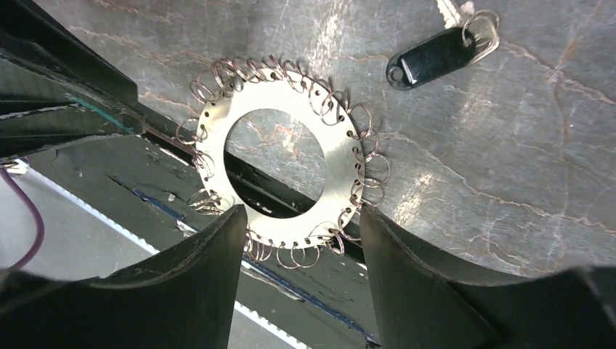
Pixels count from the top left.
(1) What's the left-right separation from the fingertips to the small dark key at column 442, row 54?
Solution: Right by 7.7 centimetres
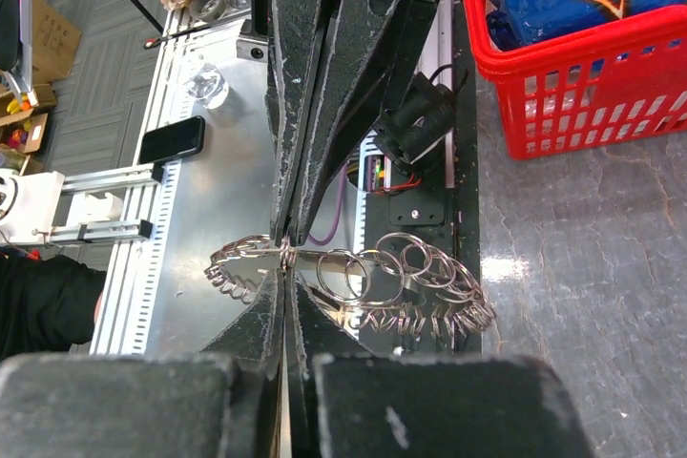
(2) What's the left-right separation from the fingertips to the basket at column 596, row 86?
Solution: Right by 26.4 centimetres
